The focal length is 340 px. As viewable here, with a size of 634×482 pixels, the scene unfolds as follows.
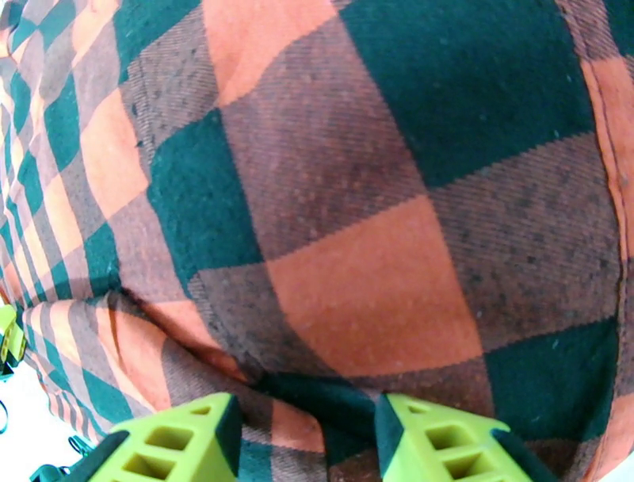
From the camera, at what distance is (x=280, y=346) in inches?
3.86

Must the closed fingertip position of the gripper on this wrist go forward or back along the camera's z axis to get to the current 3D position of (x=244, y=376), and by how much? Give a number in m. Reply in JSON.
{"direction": "forward", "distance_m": 0.019}

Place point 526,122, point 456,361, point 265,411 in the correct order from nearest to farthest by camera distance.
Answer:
point 526,122 < point 456,361 < point 265,411

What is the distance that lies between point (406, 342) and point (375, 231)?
30 mm

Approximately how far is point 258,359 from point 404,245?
0.202ft

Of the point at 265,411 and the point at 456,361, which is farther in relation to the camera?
the point at 265,411

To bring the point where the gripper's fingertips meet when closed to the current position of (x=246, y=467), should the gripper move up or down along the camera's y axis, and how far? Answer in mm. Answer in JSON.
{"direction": "down", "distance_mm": 26}

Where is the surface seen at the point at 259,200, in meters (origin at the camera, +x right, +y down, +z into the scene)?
(-0.015, -0.012, 0.086)

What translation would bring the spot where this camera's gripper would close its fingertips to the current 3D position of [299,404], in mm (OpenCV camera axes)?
(-8, 5, 13)

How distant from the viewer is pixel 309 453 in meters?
0.089

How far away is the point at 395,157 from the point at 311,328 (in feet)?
0.166

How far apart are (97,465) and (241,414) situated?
0.054 m

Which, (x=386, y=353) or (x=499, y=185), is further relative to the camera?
(x=386, y=353)

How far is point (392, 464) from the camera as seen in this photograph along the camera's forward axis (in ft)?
0.234

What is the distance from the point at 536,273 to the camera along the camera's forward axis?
6.2 centimetres

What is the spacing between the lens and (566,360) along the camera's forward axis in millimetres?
62

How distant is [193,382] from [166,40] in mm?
117

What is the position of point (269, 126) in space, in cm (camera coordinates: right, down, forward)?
(-1.1, -2.9, 7.8)

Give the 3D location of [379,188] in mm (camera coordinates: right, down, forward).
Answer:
(14, -13, 73)

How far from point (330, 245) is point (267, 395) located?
0.058 metres

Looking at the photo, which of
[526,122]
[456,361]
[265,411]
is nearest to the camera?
[526,122]

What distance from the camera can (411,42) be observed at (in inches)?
2.30

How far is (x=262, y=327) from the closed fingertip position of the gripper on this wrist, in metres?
0.032

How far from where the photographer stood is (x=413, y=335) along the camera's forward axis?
80 millimetres

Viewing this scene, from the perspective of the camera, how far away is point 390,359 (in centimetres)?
8.4

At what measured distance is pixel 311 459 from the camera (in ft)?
0.289
